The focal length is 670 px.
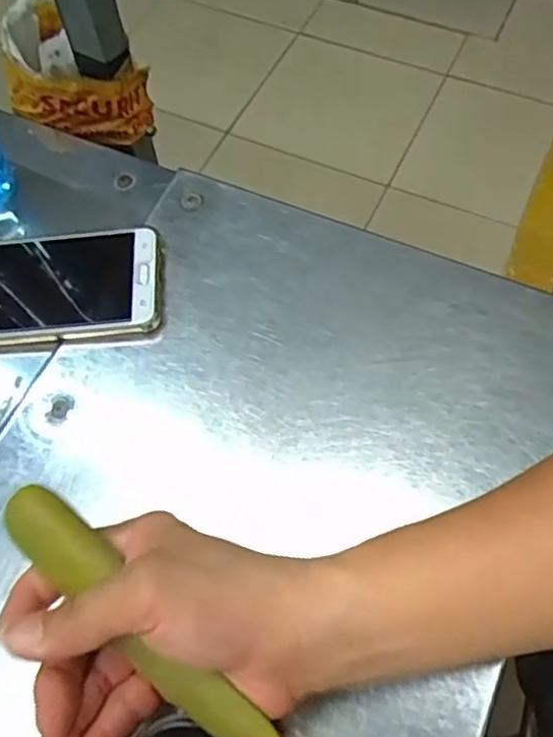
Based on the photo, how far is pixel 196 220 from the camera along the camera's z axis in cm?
45.5

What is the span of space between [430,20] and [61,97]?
1453 millimetres

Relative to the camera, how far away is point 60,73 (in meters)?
0.504

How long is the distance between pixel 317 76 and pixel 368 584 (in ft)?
5.053

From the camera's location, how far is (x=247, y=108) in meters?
1.511

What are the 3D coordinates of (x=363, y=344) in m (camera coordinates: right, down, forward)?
(0.053, -0.015, 0.409)

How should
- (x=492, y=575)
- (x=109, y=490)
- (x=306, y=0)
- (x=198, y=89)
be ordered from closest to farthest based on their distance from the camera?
(x=492, y=575), (x=109, y=490), (x=198, y=89), (x=306, y=0)

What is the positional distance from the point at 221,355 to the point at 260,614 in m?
0.182

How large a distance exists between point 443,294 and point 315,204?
1.129m

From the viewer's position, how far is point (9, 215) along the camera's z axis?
468 mm

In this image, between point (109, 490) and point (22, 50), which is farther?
point (22, 50)

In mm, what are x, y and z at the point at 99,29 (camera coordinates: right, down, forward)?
(-121, -232, 460)

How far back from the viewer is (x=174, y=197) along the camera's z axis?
0.465 metres

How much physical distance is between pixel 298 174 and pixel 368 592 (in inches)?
51.59

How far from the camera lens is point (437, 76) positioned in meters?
1.592

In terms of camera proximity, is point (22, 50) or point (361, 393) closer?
point (361, 393)

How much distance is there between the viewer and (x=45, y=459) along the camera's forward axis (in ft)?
1.271

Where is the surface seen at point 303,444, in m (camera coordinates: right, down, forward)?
(0.016, 0.044, 0.389)

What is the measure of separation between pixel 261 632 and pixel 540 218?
4.149ft

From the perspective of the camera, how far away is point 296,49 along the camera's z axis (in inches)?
63.07

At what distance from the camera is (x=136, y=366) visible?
1.344ft

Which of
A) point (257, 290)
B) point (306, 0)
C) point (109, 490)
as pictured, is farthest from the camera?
point (306, 0)

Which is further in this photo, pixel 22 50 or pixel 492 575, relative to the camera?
pixel 22 50
